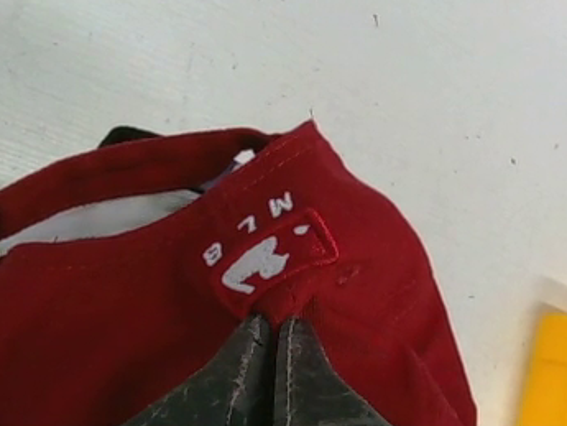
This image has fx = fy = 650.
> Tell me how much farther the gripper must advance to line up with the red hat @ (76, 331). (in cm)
Approx. 1.2 centimeters.
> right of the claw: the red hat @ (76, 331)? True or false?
False.
